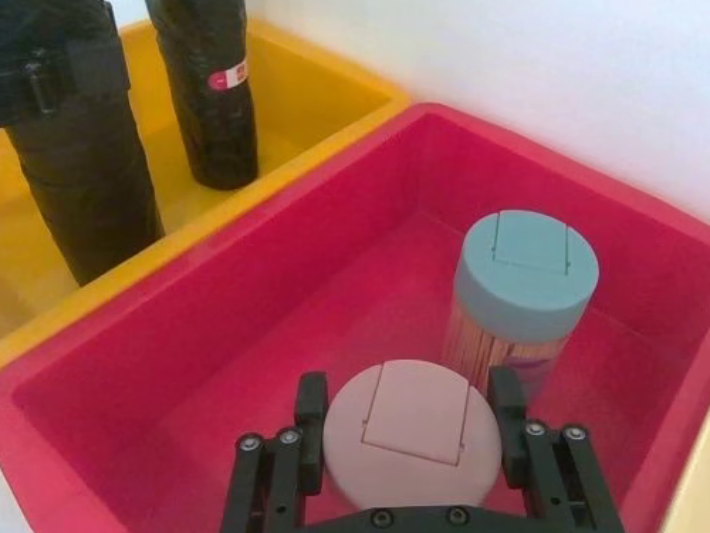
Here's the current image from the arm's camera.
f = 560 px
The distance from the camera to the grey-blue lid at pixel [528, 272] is 7.6 inches.
